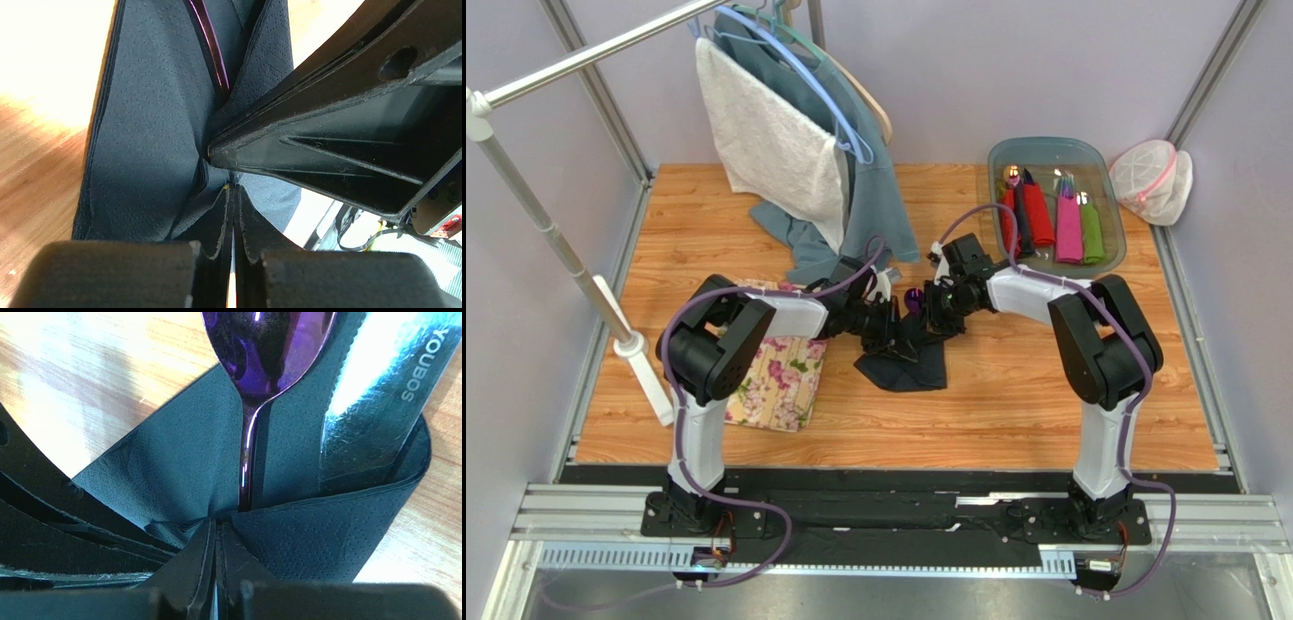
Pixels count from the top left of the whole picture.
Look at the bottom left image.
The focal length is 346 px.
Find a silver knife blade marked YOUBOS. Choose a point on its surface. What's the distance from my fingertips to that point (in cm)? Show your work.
Where the fingertips would meet: at (215, 528), depth ≈ 14.9 cm
Silver knife blade marked YOUBOS: at (394, 385), depth ≈ 8.4 cm
Forward = object depth - fingertip depth = 8.4 - 14.9 = -6.5 cm
Right of the fingertips ≈ 4.4 cm
Down from the fingertips ≈ -4.2 cm
Distance = √(forward² + right² + down²) = √((-6.5)² + 4.4² + (-4.2)²) = 8.9 cm
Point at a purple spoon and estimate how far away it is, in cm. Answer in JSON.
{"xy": [271, 338], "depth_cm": 9.1}
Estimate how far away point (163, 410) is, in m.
0.134
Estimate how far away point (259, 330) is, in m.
0.091
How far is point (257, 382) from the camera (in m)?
0.100
